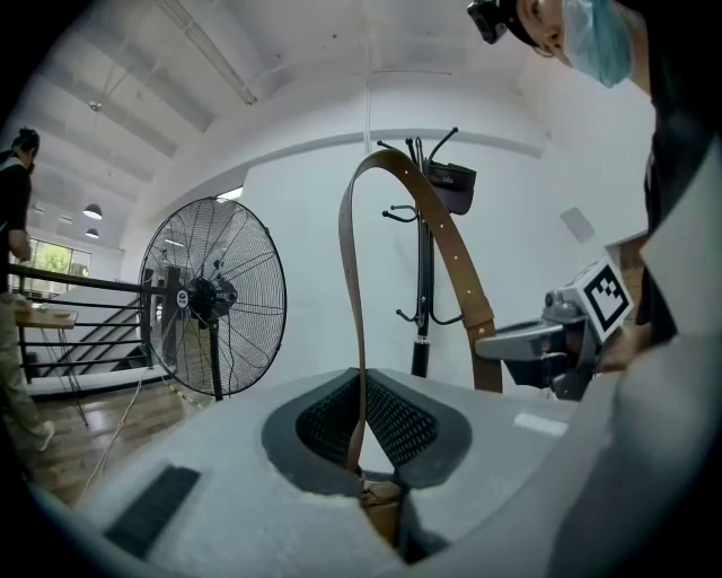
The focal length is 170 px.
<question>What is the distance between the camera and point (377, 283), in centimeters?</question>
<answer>Roughly 81.2 centimeters.</answer>
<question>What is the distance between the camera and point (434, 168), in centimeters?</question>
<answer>Roughly 40.5 centimeters.</answer>
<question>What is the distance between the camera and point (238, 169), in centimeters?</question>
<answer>Roughly 115.8 centimeters.</answer>
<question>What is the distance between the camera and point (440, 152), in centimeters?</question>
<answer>Roughly 84.1 centimeters.</answer>
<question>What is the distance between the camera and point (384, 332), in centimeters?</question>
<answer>Roughly 77.6 centimeters.</answer>
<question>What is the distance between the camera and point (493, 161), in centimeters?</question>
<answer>Roughly 77.1 centimeters.</answer>
